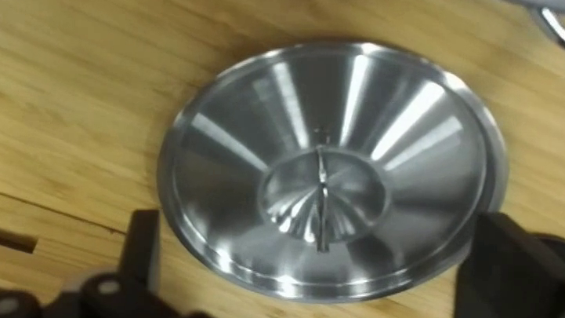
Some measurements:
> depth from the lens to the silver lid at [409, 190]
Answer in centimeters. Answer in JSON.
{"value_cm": 21.1}
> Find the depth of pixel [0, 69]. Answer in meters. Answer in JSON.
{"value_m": 0.192}
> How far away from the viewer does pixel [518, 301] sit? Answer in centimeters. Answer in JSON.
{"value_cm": 14.4}
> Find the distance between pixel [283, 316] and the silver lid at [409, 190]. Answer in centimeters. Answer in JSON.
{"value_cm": 9.7}
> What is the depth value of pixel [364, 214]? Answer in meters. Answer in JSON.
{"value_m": 0.217}
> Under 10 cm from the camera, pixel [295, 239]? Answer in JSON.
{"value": false}
